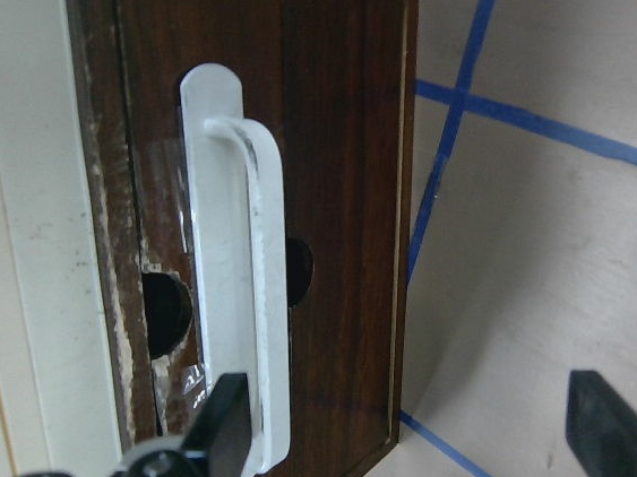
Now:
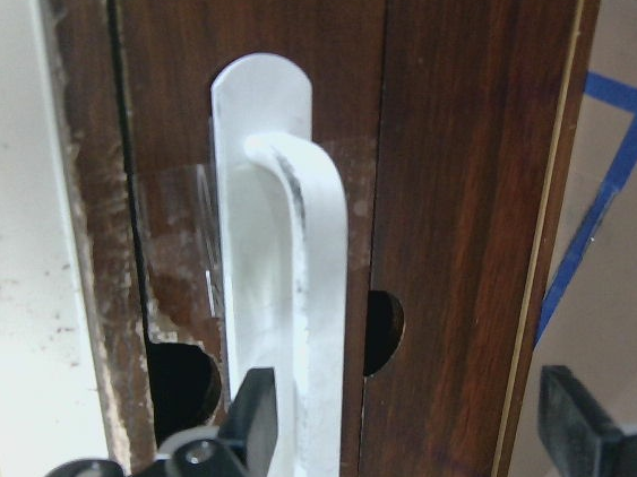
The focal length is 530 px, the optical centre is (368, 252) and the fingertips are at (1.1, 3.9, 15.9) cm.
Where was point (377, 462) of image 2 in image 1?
[304, 381]
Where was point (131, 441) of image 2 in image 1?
[133, 350]
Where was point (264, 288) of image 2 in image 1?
[220, 229]
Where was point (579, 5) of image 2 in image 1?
[404, 34]
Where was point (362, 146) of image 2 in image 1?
[275, 129]
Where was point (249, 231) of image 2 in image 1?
[208, 185]
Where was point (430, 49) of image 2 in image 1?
[312, 62]
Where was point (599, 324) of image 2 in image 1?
[448, 258]
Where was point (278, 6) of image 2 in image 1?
[217, 32]
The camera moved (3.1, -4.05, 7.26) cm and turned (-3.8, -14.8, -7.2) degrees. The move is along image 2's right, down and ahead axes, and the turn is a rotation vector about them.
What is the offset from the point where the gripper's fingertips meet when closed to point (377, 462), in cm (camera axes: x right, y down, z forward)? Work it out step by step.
Same point in image 1: (304, 381)
Lens distortion: small
Corrected for the turn = (304, 381) rotated by (3.8, 14.8, 7.2) degrees = (428, 344)
Disparity in y = 344 - 462 = -118 px
Pixels from centre = 344 - 252 = 92 px
Depth = (focal length × move down - pixels from centre × move ahead) / disparity = (530 × (-4.05) - 92 × 7.26) / (-118) = (-2146.5 - 667.92) / (-118) = -2814.42 / (-118) = 23.9 cm
Right of the camera = (x - centre x) × depth / focal length = (377 - 368) × 23.9 / 530 = 0.4 cm
Down from the camera = (y - centre y) × depth / focal length = (462 - 252) × 23.9 / 530 = 9.5 cm
Offset = (right, down, depth) - fingertips = (0.4, 9.5, 23.9) - (1.1, 3.9, 15.9) = (-0.7, 5.6, 8.0) cm
Is that point where the fingertips would close? no
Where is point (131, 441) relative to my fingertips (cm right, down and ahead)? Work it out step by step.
Same point in image 1: (133, 350)
Lens distortion: small
Corrected for the turn = (133, 350) rotated by (3.8, 14.8, 7.2) degrees = (277, 288)
Disparity in y = 288 - 441 = -153 px
Pixels from centre = 288 - 252 = 36 px
Depth = (focal length × move down - pixels from centre × move ahead) / disparity = (530 × (-4.05) - 36 × 7.26) / (-153) = (-2146.5 - 261.36) / (-153) = -2407.86 / (-153) = 15.7 cm
Right of the camera = (x - centre x) × depth / focal length = (131 - 368) × 15.7 / 530 = -7.0 cm
Down from the camera = (y - centre y) × depth / focal length = (441 - 252) × 15.7 / 530 = 5.6 cm
Offset = (right, down, depth) - fingertips = (-7.0, 5.6, 15.7) - (1.1, 3.9, 15.9) = (-8.1, 1.7, -0.2) cm
Is that point where the fingertips would close? no
